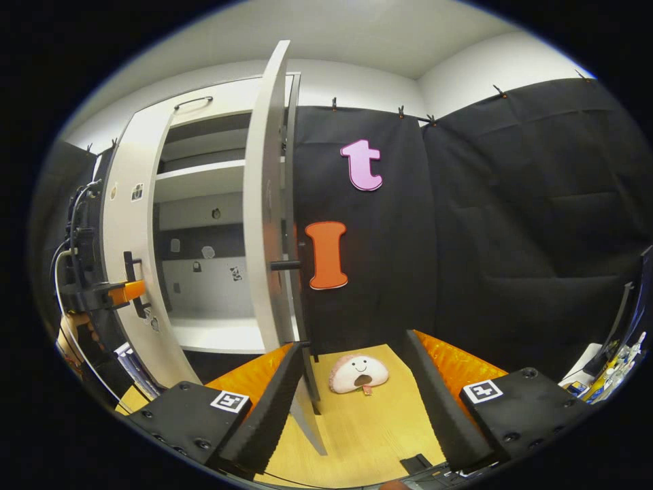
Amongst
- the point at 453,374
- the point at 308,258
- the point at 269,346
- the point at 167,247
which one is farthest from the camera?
the point at 308,258

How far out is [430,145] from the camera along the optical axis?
3.051ft

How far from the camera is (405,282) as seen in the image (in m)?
0.91

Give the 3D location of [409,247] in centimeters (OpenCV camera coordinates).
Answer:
(36.3, 1.1, 90.9)

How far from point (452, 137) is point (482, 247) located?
0.62 metres

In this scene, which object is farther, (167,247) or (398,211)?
(398,211)

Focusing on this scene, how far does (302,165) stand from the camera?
0.82m

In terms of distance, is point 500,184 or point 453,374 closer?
point 453,374

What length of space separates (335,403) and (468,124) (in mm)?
1390

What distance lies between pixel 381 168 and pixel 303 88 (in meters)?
0.66

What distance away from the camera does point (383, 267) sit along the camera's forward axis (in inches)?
34.88

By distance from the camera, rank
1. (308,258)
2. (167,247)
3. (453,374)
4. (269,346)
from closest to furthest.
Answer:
(453,374)
(269,346)
(167,247)
(308,258)

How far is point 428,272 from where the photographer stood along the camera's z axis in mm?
934

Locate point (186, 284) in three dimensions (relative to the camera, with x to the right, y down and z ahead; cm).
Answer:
(-45.4, 13.8, 58.4)

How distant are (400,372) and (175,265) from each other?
88.0 cm

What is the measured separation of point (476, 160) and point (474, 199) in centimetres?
20.5

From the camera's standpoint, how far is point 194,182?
43.0 cm

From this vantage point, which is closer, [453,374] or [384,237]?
[453,374]

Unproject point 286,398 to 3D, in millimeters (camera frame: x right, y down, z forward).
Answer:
(-24, 92, 87)

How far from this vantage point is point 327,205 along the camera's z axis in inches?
33.04

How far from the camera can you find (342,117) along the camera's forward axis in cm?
85.3

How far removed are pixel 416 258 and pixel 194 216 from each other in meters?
0.90

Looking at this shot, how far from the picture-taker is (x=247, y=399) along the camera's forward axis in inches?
2.52
